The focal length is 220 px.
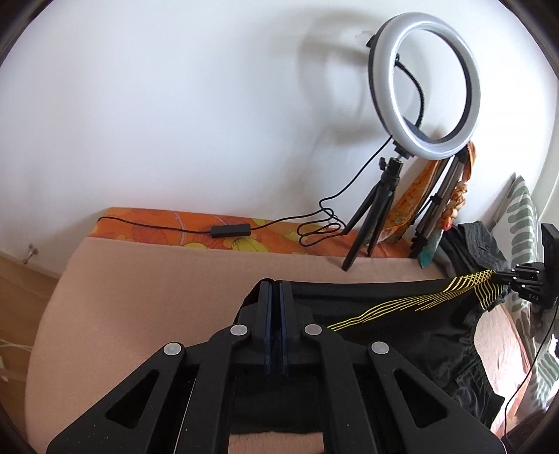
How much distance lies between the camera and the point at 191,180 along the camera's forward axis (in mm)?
345

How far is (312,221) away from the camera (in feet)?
1.429

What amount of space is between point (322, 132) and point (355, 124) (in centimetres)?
6.4

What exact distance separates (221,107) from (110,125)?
0.657 feet

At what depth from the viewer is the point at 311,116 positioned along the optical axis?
0.991 ft

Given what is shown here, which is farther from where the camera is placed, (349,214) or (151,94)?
(349,214)

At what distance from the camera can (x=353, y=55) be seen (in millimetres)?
235

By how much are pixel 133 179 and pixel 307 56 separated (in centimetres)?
35.8

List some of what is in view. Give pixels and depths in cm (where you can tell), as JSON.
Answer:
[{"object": "tripod", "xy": [377, 216], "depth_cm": 31.5}, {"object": "ring light", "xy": [425, 83]}, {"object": "beige-covered bed", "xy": [157, 279], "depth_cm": 27.3}]

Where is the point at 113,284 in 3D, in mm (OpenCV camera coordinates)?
(-241, 79, 242)

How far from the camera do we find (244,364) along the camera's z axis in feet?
0.206

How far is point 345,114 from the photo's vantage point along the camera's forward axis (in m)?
0.303

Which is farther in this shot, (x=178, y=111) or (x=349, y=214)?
(x=349, y=214)

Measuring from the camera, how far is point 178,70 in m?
0.222

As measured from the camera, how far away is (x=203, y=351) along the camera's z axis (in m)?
0.067

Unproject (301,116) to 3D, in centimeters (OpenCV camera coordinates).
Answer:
(4.0, -18.1, 30.1)

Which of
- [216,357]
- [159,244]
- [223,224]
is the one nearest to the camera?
[216,357]

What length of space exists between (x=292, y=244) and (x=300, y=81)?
0.274 m
